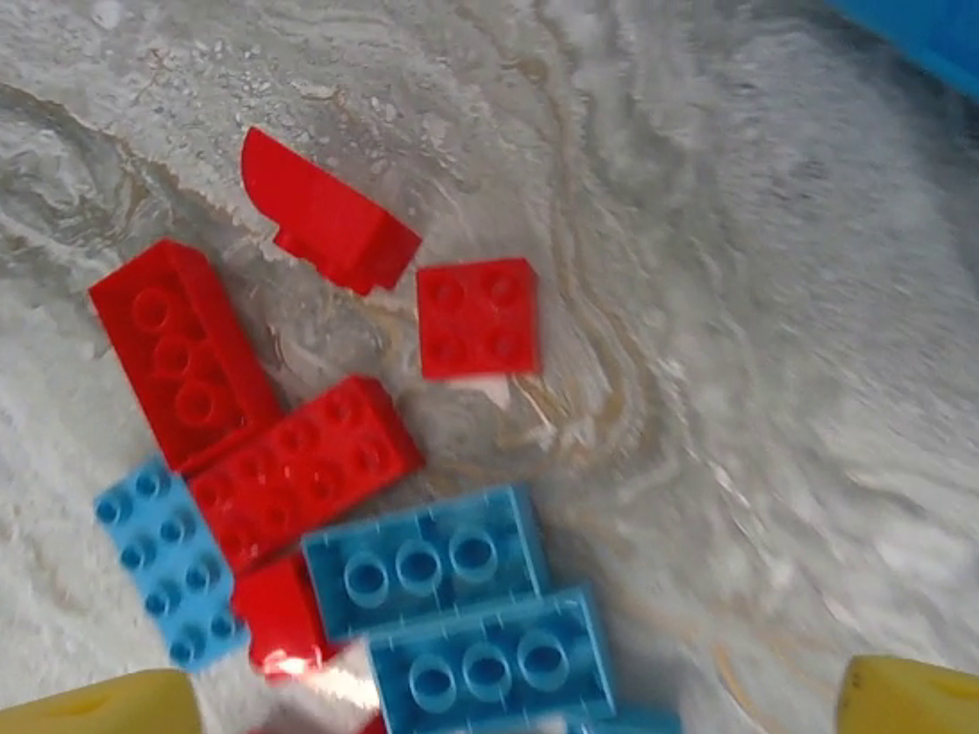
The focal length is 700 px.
### Would moving right or moving left take the gripper away from the light blue plastic brick near (172, 559)?
right

### Would a 0.049 m advance of the gripper push its fingertips past the spot where they're even with the light blue plastic brick near (172, 559)? Answer yes or no.
no

